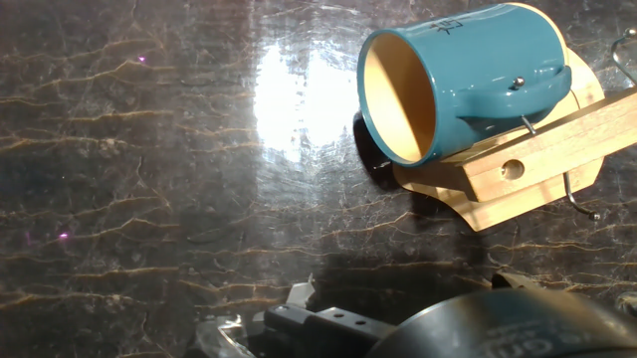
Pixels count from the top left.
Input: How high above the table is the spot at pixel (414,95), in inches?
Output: 4.4 in
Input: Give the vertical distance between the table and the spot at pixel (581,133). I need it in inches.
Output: 8.8 in
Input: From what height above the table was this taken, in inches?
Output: 16.7 in
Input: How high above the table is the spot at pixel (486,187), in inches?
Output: 8.3 in
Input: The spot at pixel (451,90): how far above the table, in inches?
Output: 7.6 in
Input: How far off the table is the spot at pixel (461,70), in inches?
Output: 7.5 in
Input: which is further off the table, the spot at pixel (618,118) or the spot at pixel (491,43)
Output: the spot at pixel (618,118)
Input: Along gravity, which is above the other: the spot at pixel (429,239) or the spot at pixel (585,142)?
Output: the spot at pixel (585,142)
